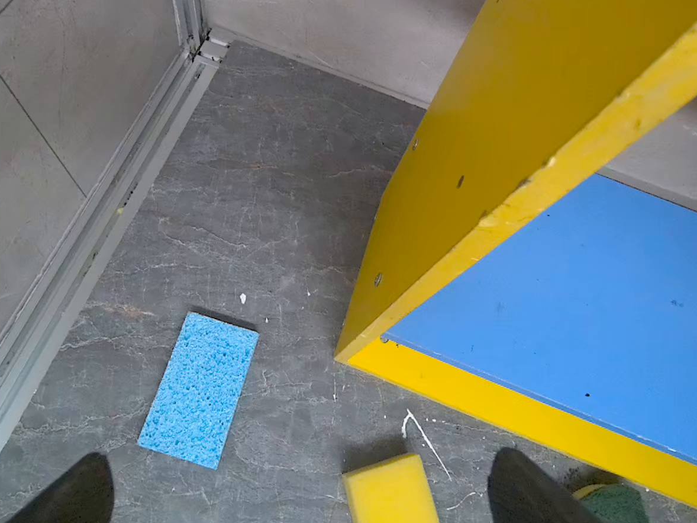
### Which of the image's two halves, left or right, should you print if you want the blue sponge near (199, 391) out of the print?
right

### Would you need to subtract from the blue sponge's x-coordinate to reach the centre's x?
no

